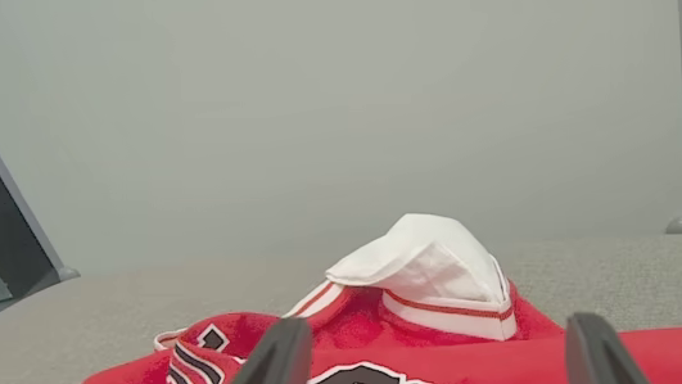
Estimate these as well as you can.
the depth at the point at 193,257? 38.1 inches
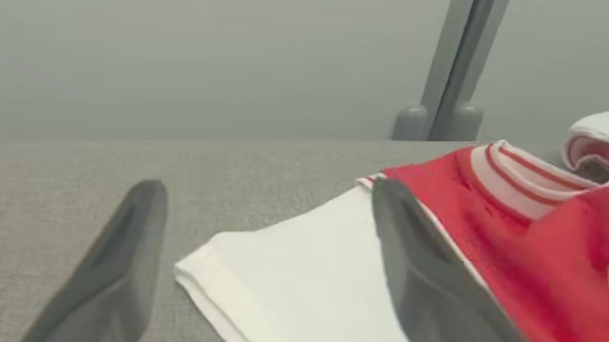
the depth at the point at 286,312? 7.3 inches
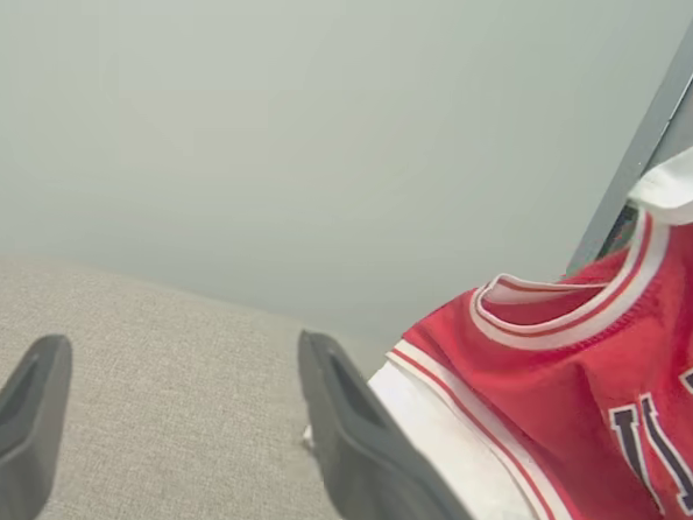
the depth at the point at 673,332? 11.7 inches
